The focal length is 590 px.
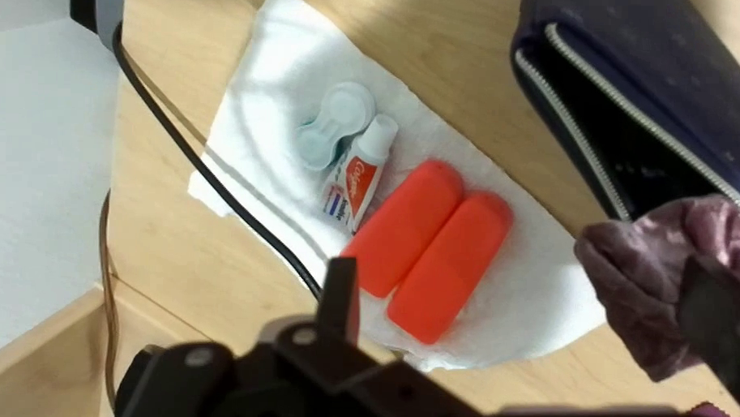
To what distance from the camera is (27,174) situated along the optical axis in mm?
1054

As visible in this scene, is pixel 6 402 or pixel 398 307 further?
pixel 6 402

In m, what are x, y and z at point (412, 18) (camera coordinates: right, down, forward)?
(0.023, -0.104, 0.327)

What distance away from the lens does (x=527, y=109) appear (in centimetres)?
32.0

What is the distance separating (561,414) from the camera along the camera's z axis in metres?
0.096

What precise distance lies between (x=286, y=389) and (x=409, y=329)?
0.959 feet

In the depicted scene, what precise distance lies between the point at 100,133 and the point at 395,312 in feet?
3.166

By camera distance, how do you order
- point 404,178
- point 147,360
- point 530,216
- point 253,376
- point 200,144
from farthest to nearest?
point 147,360
point 200,144
point 404,178
point 530,216
point 253,376

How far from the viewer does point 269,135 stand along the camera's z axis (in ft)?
1.322

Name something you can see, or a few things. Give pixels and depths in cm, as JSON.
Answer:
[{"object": "small toothpaste tube", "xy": [355, 183], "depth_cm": 37.2}, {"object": "red case", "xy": [448, 268], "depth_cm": 36.4}, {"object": "shiny mauve scrunchie", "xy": [651, 285], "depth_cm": 17.2}, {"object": "white paper towel", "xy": [537, 317], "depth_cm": 36.6}]

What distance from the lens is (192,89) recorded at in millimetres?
419

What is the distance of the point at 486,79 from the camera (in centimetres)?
32.3

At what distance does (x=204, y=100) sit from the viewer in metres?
0.418

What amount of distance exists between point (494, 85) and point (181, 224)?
28.5cm

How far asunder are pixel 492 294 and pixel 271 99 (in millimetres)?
190

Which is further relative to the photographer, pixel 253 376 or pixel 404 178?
pixel 404 178

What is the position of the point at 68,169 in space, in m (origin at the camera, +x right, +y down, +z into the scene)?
(-0.528, -0.067, 1.088)

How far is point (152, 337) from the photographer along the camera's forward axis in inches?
21.64
